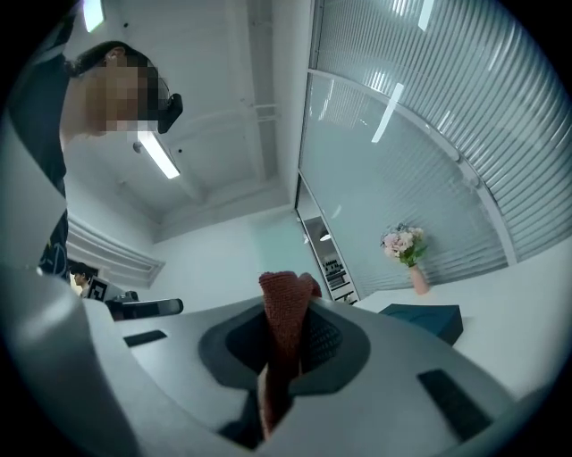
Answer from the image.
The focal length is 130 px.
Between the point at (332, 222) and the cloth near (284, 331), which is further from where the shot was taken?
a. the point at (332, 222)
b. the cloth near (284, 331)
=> a. the point at (332, 222)
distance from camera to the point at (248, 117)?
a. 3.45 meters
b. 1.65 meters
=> b. 1.65 meters
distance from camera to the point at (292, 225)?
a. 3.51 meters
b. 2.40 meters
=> b. 2.40 meters
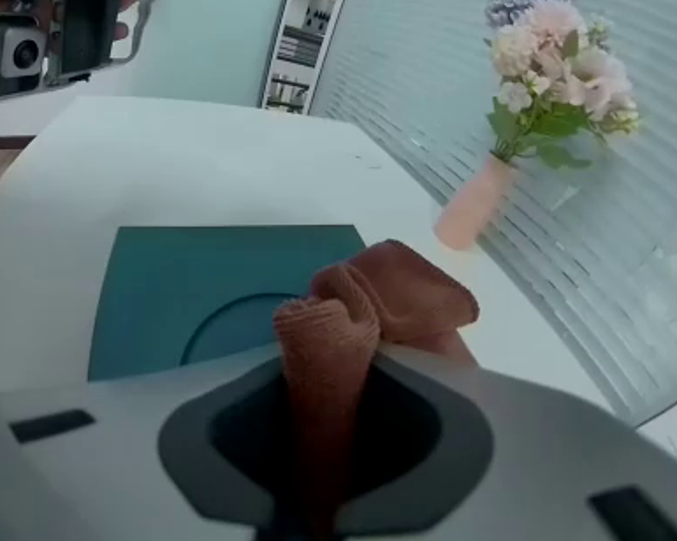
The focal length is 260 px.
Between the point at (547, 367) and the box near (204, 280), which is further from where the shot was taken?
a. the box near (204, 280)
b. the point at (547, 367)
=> b. the point at (547, 367)
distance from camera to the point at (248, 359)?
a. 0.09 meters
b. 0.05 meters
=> a. 0.09 meters
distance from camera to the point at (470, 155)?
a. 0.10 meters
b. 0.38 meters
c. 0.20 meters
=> b. 0.38 meters
